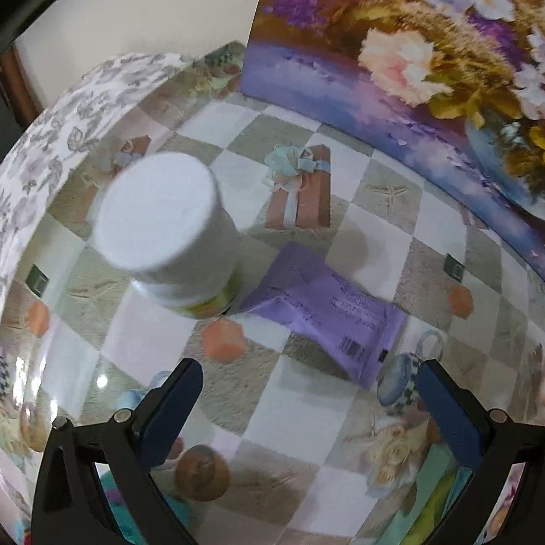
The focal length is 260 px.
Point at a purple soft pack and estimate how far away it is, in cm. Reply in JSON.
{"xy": [300, 294], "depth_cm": 16.2}
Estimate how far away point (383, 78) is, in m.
0.17
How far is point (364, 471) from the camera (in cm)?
15.9
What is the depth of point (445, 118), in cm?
17.5
